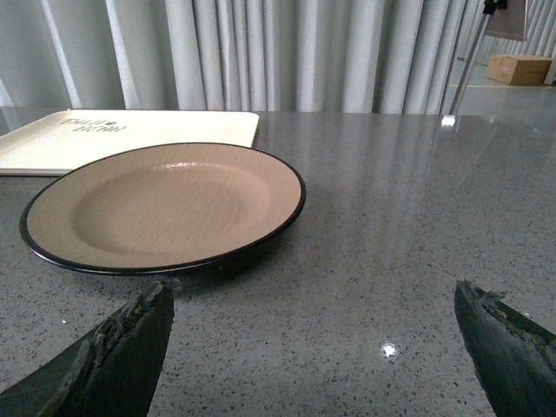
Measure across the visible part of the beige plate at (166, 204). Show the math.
Real size ≈ 21.2 cm
Edge pixels: (21, 216), (304, 203)
Apparent size = sqrt((304 - 21)^2 + (216 - 203)^2) = 283 px
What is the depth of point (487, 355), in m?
0.085
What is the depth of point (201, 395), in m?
0.186
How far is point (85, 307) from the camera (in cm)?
24.2
